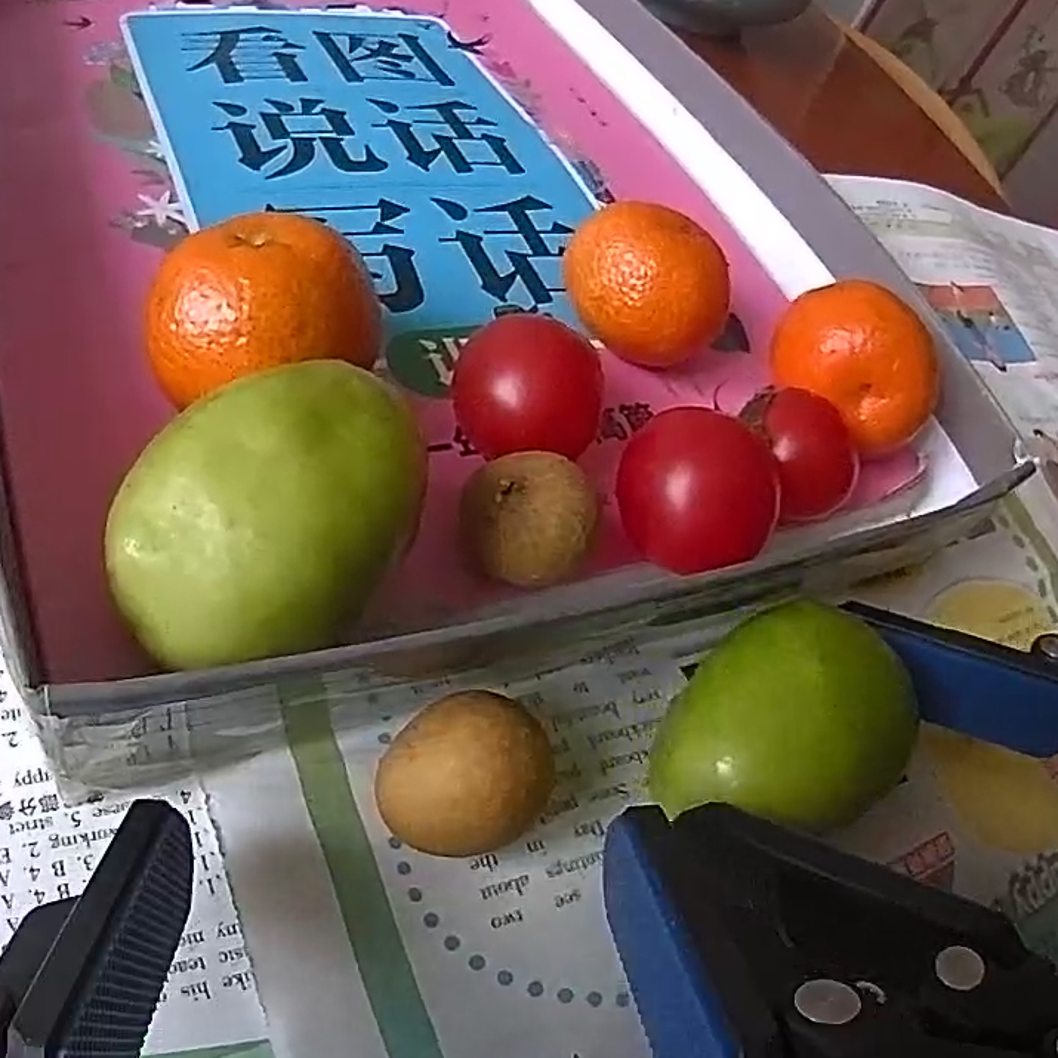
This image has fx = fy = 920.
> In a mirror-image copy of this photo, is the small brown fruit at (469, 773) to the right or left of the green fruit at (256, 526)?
left
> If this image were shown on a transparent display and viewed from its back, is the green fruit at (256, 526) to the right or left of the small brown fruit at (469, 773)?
right
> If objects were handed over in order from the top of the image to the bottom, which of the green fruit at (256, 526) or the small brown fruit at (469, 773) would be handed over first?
the green fruit
